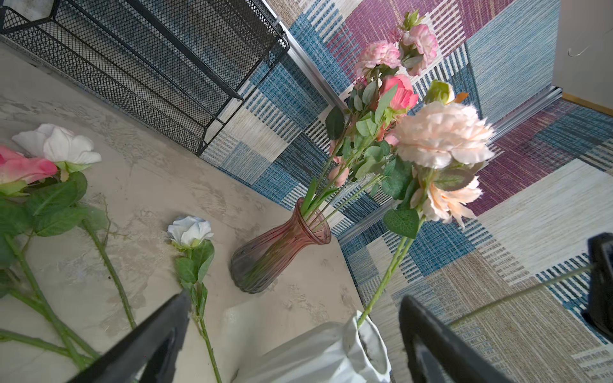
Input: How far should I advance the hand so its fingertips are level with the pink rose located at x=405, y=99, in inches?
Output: 13.2
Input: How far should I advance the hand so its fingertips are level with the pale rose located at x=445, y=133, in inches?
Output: 3.9
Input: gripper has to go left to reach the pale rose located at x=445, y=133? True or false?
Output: False
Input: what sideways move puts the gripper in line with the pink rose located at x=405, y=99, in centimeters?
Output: 20.0 to the right
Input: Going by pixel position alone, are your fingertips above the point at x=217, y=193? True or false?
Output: False
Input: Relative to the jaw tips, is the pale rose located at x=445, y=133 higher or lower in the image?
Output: Higher
